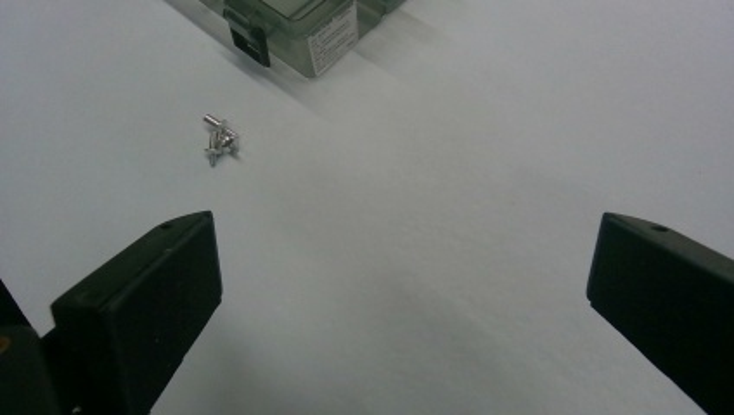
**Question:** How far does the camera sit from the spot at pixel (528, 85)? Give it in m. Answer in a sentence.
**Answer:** It's 0.204 m away.

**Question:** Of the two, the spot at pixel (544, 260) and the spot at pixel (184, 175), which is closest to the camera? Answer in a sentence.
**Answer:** The spot at pixel (544, 260) sits closer.

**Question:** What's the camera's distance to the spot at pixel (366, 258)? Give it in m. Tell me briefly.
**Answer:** 0.172 m, roughly.

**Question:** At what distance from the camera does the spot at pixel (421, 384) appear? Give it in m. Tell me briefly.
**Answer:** Estimated at 0.152 m.

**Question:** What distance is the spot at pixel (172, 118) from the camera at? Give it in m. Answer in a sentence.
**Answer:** I'd say 0.208 m.

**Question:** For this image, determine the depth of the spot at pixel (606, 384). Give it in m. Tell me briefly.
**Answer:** 0.148 m.

